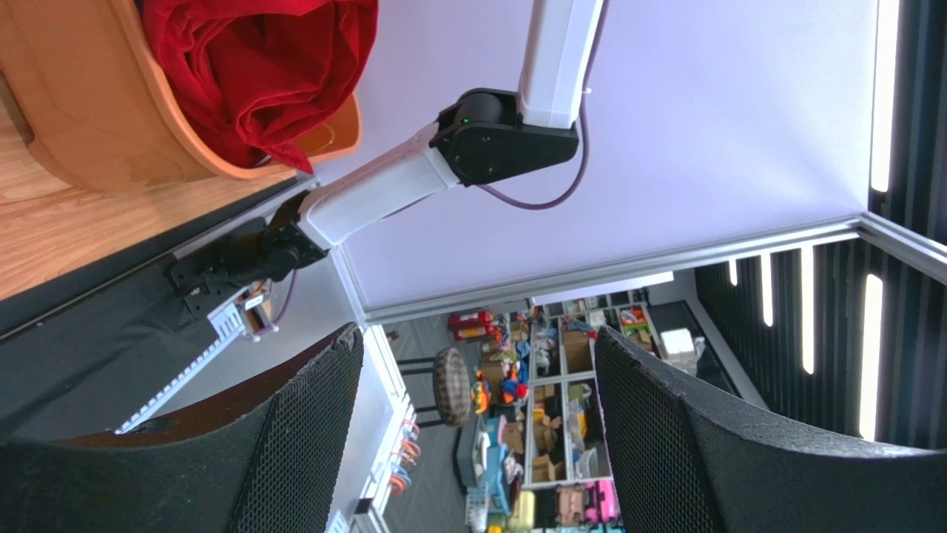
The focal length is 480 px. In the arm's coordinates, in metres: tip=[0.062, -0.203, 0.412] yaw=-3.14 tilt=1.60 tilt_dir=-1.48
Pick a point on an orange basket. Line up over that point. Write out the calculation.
Orange basket: pixel (116, 141)
Going straight down, the gripper lands: left of the image
Error right in the image ≈ -0.012 m, after correcting for the viewing angle (in raw pixels, the point is right of the landing spot)
Error up in the image ≈ 0.256 m
Image right, in the arm's axes = (cos(yaw), sin(yaw)) = (cos(-3.14), sin(-3.14)) = (-1.000, -0.002)
Image up, in the arm's axes = (-sin(yaw), cos(yaw)) = (0.002, -1.000)
Move = error right × image right + error up × image up = -0.012 × (-1.000, -0.002) + 0.256 × (0.002, -1.000) = (0.013, -0.256) m
Target = tip + move = (0.062, -0.203) + (0.013, -0.256) = (0.075, -0.459) m
Distance to move = √(0.013² + (-0.256)²) = 0.256 m
Lined up before the move (within 0.02 m)? 0.256 ≥ 0.02, so no
